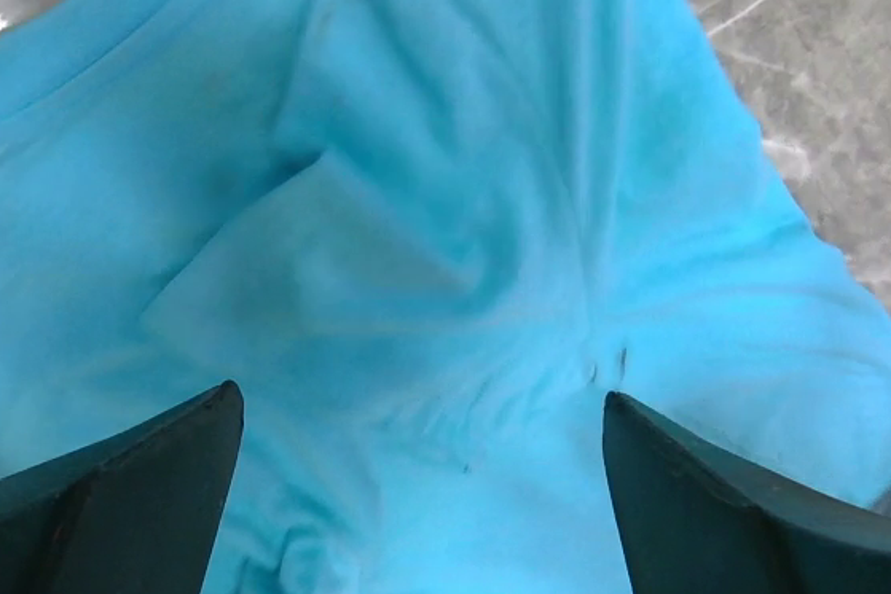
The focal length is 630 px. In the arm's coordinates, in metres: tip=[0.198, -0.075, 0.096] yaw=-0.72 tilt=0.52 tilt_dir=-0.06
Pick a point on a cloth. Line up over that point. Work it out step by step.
Cloth: at (432, 193)
Going straight down, the gripper lands at: (325, 251)
Gap right in the picture ≈ 0.039 m
Gap up in the picture ≈ 0.016 m
Picture right, in the arm's axes = (cos(yaw), sin(yaw)) = (cos(-0.72), sin(-0.72)) = (0.752, -0.659)
Picture up, in the arm's axes = (-sin(yaw), cos(yaw)) = (0.659, 0.752)
Move = gap right × picture right + gap up × picture up = 0.039 × (0.752, -0.659) + 0.016 × (0.659, 0.752) = (0.040, -0.014) m
New position = tip + move = (0.198, -0.075) + (0.040, -0.014) = (0.238, -0.089) m
Distance to move = √(0.040² + (-0.014)²) = 0.042 m
Lined up before the move (within 0.02 m)? 0.042 ≥ 0.02, so no
